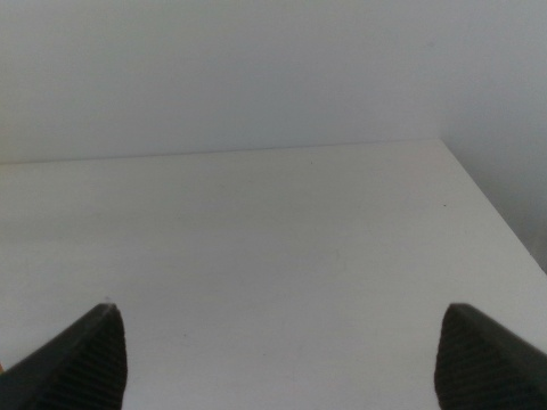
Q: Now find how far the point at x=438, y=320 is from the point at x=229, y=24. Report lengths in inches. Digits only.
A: 15.0
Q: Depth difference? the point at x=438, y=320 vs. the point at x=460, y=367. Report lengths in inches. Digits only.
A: 9.8
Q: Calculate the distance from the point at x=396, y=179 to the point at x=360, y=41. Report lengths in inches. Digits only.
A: 6.3
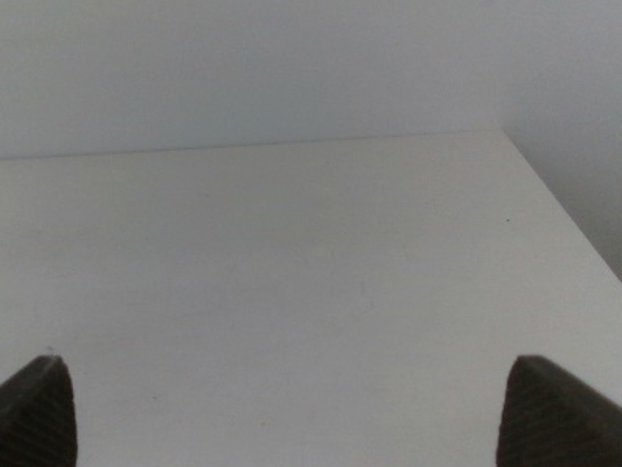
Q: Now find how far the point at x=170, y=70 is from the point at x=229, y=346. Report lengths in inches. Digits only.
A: 11.8
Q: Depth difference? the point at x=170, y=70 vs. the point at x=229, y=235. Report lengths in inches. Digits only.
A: 4.0
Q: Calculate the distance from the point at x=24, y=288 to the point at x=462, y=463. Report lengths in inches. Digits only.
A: 11.2
